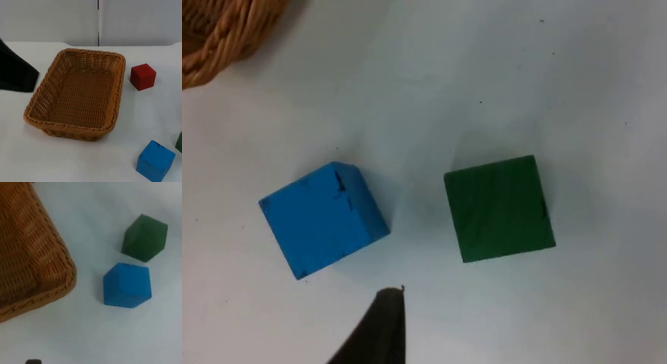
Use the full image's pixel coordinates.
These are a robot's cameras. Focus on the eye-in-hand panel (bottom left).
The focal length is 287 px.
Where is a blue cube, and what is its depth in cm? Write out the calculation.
Location: (127, 285)
Opposite edges: (102, 285), (150, 285)
Span in the image = 150 − 102 = 48 px
True span ≈ 6.9 cm
Depth = focal length × true span / span in the image = 287 × 6.9 / 48 = 41.3 cm
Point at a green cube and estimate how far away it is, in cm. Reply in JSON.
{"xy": [144, 237], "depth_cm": 44.3}
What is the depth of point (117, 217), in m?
0.511
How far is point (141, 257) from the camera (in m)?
0.481
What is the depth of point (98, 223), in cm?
49.4
